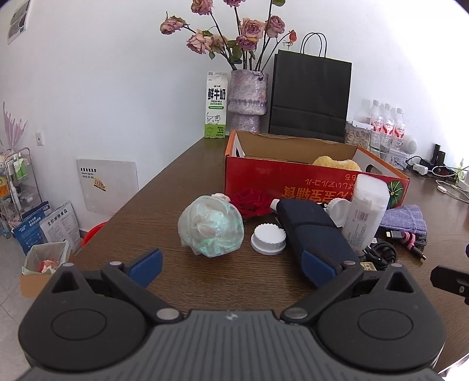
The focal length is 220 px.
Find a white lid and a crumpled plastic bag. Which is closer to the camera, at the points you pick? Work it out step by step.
White lid: pixel (268, 239), depth ≈ 23.1 cm
Crumpled plastic bag: pixel (211, 225), depth ≈ 19.6 cm
Depths: 19.6 < 23.1
Closer: crumpled plastic bag
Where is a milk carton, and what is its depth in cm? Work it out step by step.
Pixel: (216, 105)
Edge pixels: (205, 104), (226, 105)
Span in the image = √((226 − 205)² + (105 − 104)²) = 21 px
True span ≈ 7.0 cm
Distance = focal length × true span ÷ span in the image = 220 × 7.0 ÷ 21 = 73.3 cm
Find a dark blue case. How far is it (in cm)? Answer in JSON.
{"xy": [310, 225], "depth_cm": 22.8}
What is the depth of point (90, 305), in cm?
5.3
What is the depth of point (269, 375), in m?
0.036
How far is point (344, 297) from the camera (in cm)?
7.1
